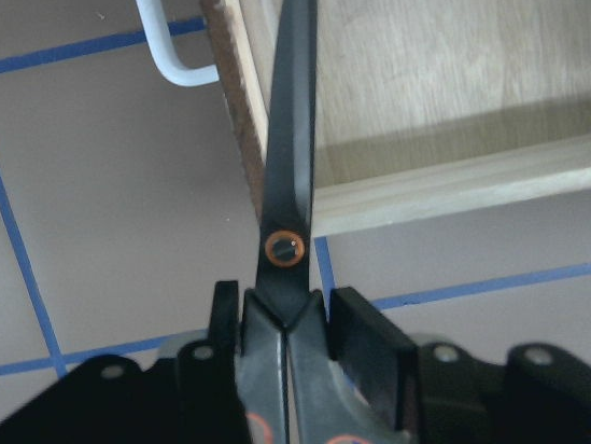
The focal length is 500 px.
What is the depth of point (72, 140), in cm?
37.8
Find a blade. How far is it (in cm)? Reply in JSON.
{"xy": [281, 287], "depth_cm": 13.9}
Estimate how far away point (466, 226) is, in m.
0.39
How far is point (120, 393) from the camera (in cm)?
9.8
